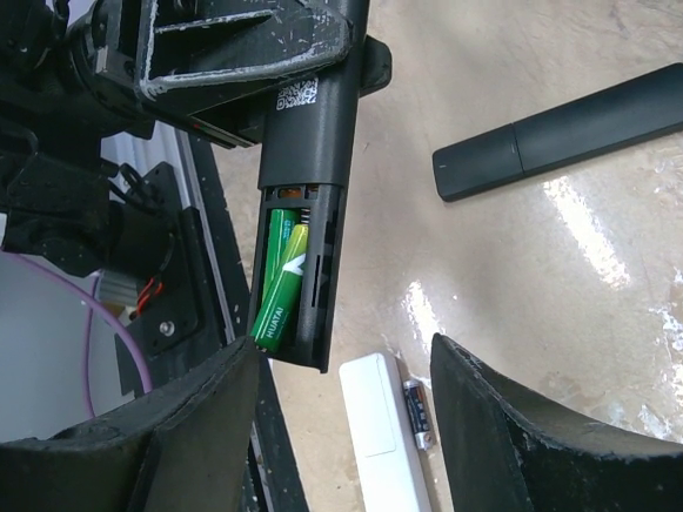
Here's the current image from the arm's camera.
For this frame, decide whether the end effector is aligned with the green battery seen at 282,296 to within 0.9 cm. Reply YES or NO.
NO.
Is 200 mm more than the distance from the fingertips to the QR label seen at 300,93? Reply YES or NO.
YES.
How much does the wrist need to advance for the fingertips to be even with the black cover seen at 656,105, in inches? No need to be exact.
Approx. 6 in.
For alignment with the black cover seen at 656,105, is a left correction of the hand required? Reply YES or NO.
NO.
